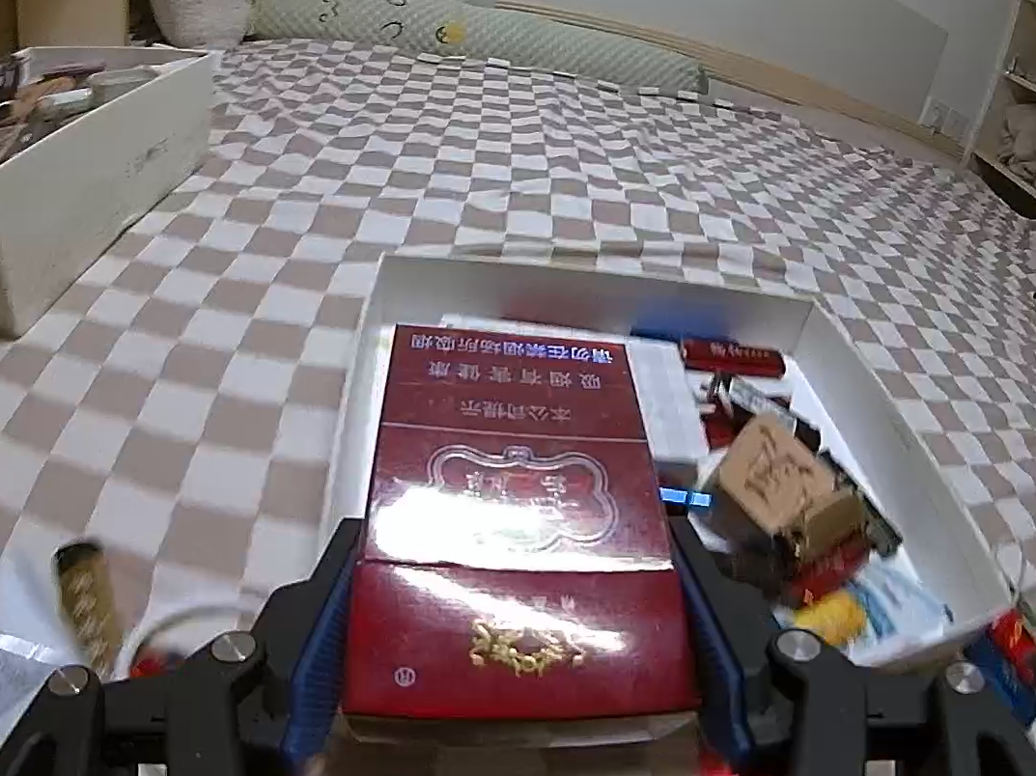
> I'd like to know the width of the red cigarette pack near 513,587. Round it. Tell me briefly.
5 centimeters
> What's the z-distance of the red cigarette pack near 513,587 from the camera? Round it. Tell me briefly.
Its depth is about 9 centimeters.
